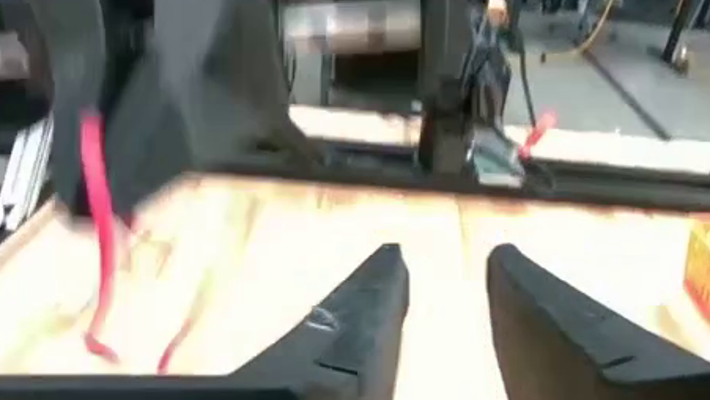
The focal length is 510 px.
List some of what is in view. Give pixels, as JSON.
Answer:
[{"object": "band", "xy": [98, 218]}]

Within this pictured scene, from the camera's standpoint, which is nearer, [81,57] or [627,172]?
[81,57]

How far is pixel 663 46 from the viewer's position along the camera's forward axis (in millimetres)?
3861

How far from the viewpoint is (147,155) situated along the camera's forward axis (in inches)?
4.96

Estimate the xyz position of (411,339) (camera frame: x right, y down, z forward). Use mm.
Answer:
(40, 97, 361)

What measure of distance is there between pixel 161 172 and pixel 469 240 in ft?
1.200

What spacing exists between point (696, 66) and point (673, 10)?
1.569 ft

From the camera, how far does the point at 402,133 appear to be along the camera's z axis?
24.18 inches

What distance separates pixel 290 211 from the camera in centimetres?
48.6

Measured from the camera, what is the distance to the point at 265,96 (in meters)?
0.167

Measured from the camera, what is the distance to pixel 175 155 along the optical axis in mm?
134

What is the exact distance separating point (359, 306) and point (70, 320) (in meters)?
0.351

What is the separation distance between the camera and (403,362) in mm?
344

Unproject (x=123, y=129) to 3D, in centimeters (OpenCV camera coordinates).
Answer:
(-5.5, -1.7, 12.7)

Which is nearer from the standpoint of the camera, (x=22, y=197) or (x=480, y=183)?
(x=22, y=197)

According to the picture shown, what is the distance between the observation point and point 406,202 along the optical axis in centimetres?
50.8

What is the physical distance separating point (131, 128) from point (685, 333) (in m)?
0.410

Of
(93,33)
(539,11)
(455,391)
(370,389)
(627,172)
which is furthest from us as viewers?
(539,11)
